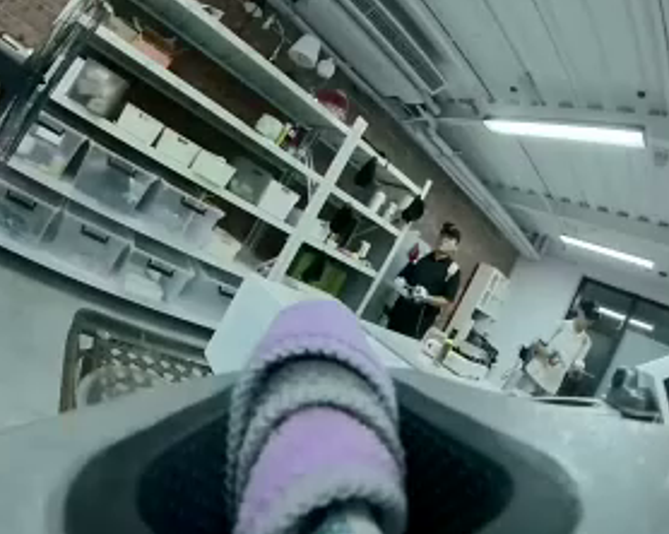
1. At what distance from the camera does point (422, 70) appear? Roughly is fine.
Estimated at 254 centimeters.
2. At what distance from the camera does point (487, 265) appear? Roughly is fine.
Estimated at 522 centimeters.
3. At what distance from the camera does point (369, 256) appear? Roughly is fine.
Estimated at 325 centimeters.
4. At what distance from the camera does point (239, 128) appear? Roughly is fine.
Estimated at 204 centimeters.
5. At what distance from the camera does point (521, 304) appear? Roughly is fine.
Estimated at 549 centimeters.
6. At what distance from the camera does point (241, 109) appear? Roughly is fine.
Estimated at 259 centimeters.
